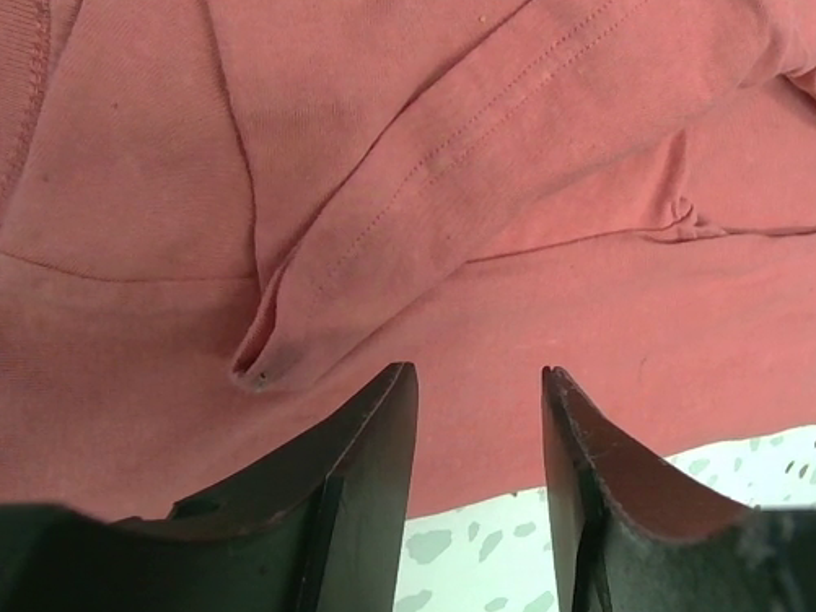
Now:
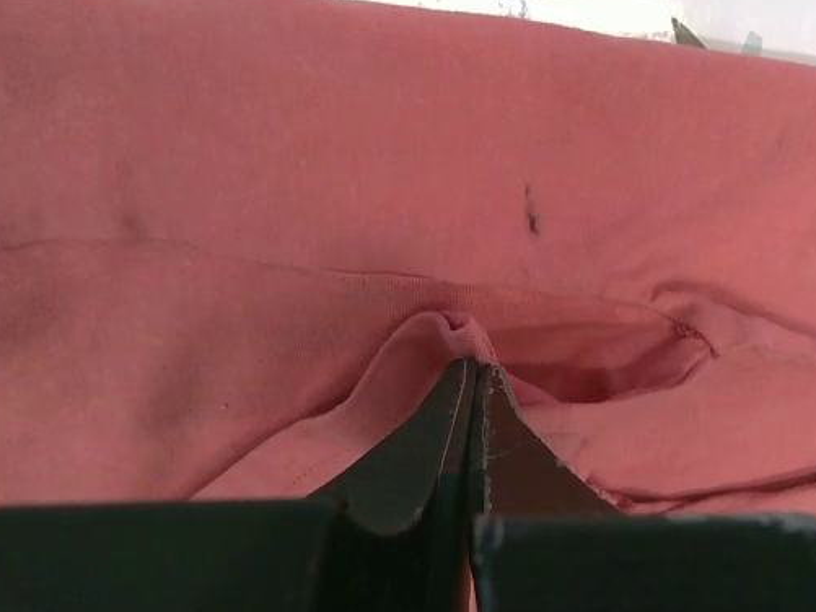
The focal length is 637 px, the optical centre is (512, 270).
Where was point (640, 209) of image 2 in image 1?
out of view
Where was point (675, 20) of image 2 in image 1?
out of view
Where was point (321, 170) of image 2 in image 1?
out of view
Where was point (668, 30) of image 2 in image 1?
out of view
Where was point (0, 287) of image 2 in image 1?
out of view
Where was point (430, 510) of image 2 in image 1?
on the gripper
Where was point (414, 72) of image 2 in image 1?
out of view
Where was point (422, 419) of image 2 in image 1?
on the gripper
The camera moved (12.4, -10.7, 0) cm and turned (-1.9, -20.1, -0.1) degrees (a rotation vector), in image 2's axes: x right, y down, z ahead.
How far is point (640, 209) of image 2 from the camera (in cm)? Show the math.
In image 1: out of view, so can't triangulate
Depth ≈ 17.4 cm
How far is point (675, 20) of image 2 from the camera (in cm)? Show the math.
In image 1: out of view, so can't triangulate
Depth ≈ 17.8 cm
